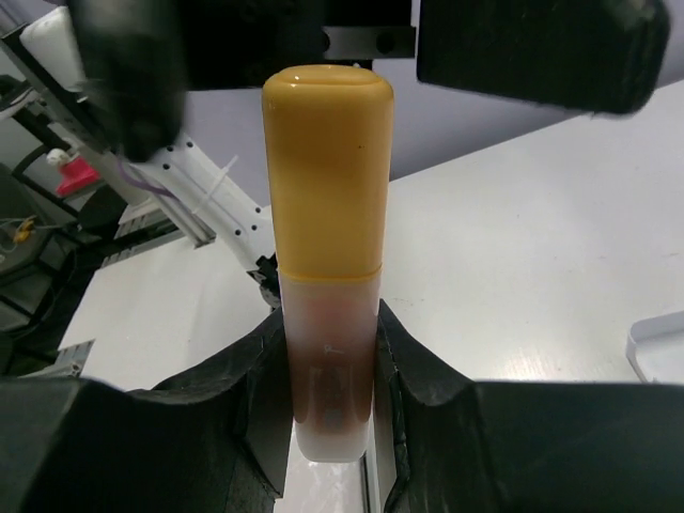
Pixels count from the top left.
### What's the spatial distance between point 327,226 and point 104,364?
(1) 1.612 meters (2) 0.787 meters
2

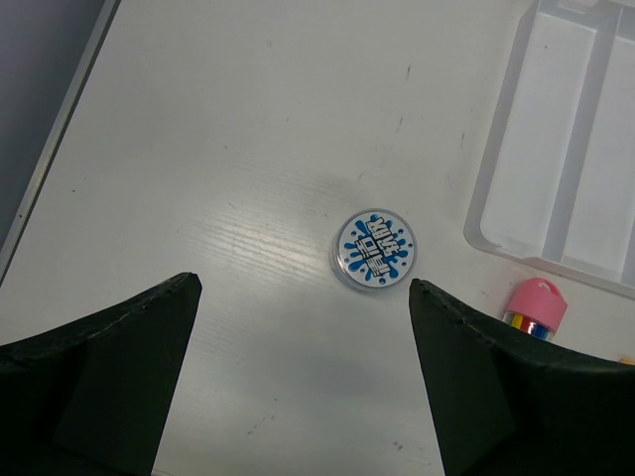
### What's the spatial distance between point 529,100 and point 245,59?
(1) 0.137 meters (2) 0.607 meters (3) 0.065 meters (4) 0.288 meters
4

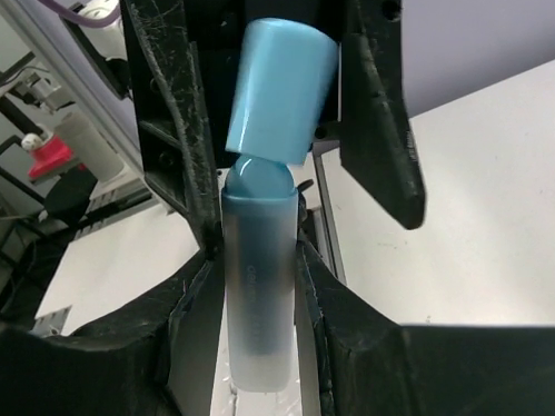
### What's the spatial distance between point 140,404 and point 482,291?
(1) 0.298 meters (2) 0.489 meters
2

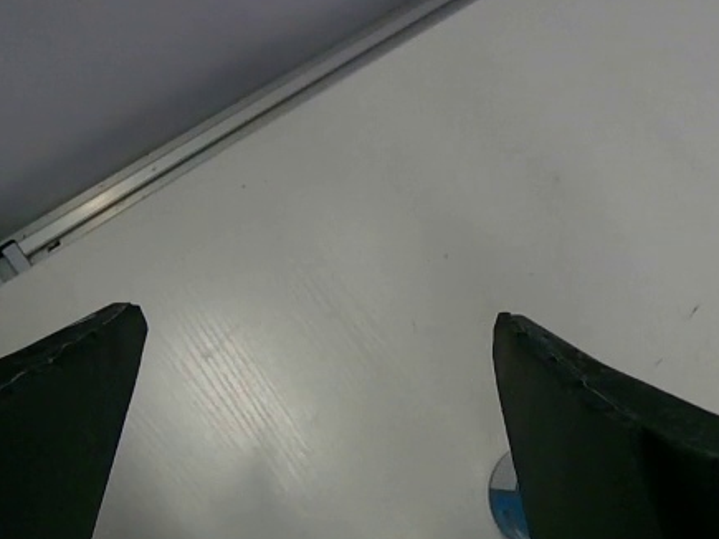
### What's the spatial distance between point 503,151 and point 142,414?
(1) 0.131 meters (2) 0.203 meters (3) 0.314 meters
3

